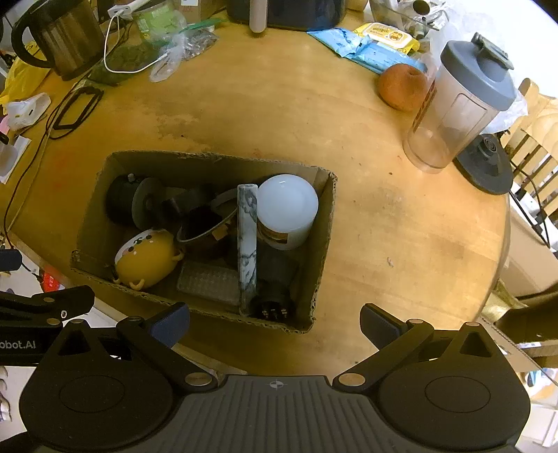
### To pass between the shaker bottle seen at <471, 87> and the yellow cartoon-faced toy without going around either, which side of the shaker bottle seen at <471, 87> should the fingers skim past, left or right?
Left

### If a loop walks image rows from top to bottom, which of the white-lidded jar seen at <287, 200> or the shaker bottle seen at <471, 87> does it hit first?
The shaker bottle

### Which half, top or bottom, does the yellow cartoon-faced toy occupy after the frame is given a three-quarter turn clockwise?
Bottom

### In a horizontally flipped print of this photo, which half, left or right, should you tell a friend to check for the part of the cardboard box seen at <101, 238>?
Right

### Were the shaker bottle seen at <471, 87> swapped with the white-lidded jar, would the shaker bottle seen at <471, 87> move toward the right side of the frame?
No

### Is it false that the cardboard box seen at <101, 238> sits left of the photo's centre?
No

